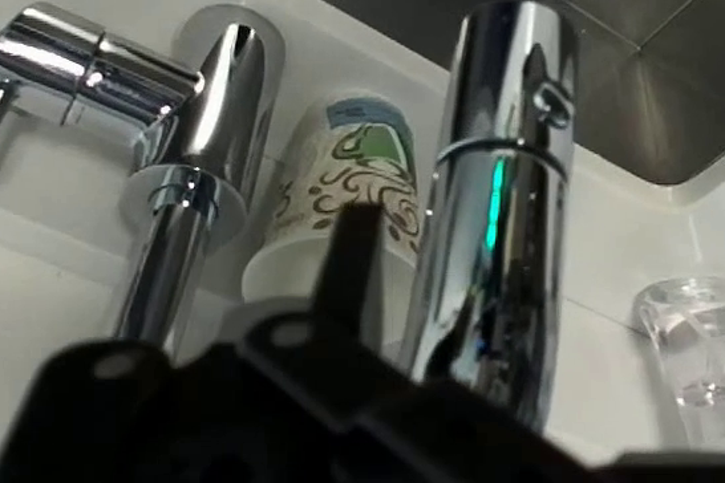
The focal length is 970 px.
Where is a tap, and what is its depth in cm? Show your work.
Location: (487, 272)
Endpoints: (429, 198), (563, 221)
Apparent size = sqrt((563 - 429)**2 + (221 - 198)**2) = 136 px
Actual size ~ 2.7 cm
Distance = focal length * actual size / apparent size = 970 * 2.7 / 136 = 19.3 cm
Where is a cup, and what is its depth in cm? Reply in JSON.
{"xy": [352, 143], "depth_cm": 48.5}
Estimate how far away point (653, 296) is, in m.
0.651
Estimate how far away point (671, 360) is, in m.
0.633
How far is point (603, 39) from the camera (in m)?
0.727
